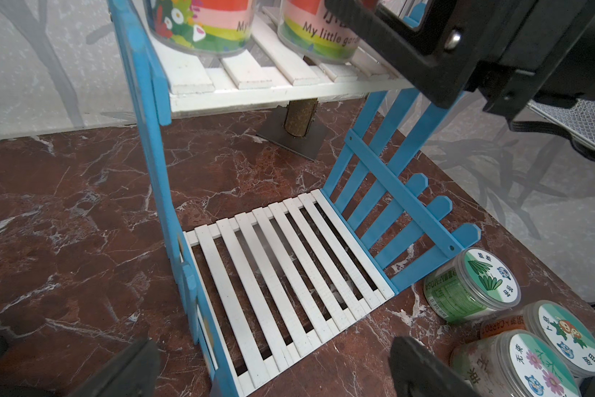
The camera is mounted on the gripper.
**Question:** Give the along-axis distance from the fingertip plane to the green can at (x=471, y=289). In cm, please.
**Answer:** roughly 19 cm

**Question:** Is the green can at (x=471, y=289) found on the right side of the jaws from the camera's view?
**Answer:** yes

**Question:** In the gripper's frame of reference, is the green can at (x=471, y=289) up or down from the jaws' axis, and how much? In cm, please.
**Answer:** down 15 cm

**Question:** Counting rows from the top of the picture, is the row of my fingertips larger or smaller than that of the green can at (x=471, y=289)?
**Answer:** larger

